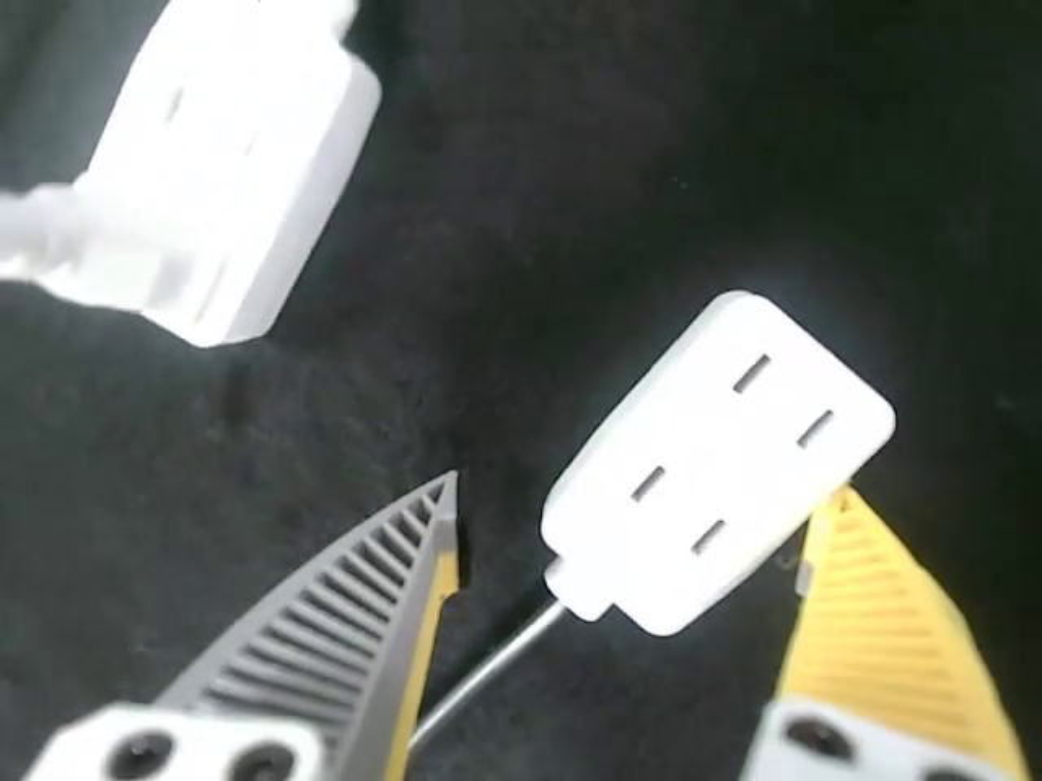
Question: The white outlet socket at pixel (717, 462) length? No need to be exact.
Answer: approx. 6 cm

Question: 2 cm of clearance, enough for the white outlet socket at pixel (717, 462)?
Answer: no

